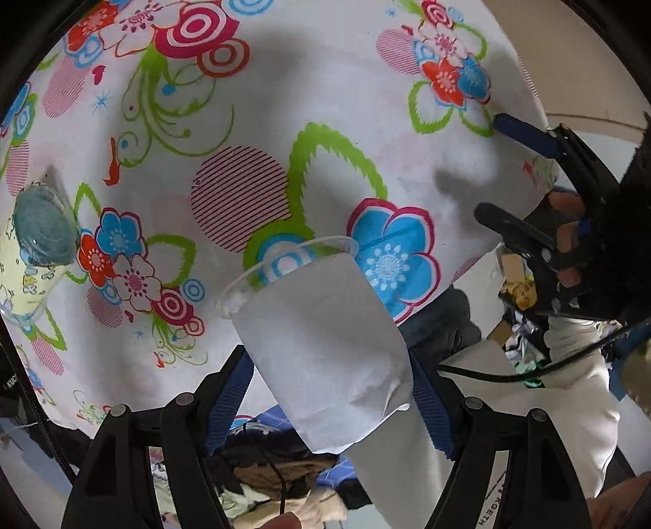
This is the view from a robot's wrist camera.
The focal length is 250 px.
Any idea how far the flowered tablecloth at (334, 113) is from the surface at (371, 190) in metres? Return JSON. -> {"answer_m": 0.051}
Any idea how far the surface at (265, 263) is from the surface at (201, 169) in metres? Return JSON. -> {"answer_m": 0.068}
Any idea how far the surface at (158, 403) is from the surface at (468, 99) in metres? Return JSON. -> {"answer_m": 0.362}
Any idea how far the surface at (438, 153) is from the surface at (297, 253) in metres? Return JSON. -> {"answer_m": 0.112}
